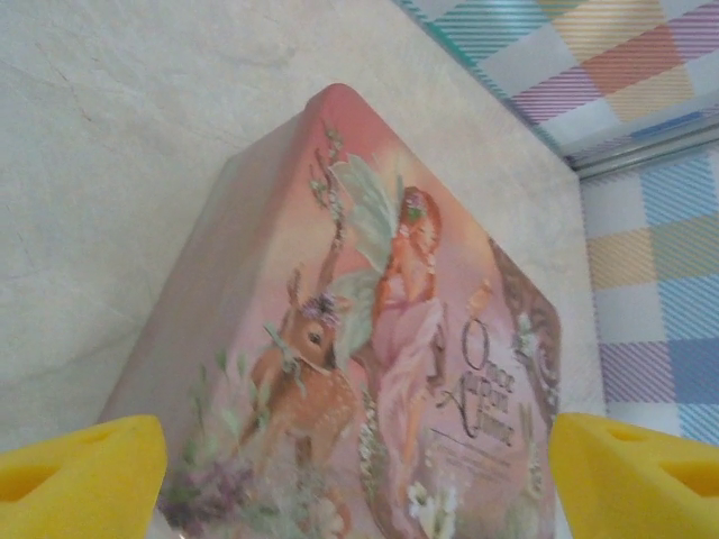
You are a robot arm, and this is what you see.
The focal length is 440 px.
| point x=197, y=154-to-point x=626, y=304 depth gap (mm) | 453 |
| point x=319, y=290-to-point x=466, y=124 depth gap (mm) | 299 |
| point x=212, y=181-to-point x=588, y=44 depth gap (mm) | 262 |
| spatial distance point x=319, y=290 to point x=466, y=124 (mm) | 363 |
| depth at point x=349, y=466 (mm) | 154 |
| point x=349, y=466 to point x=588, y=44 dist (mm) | 543 |
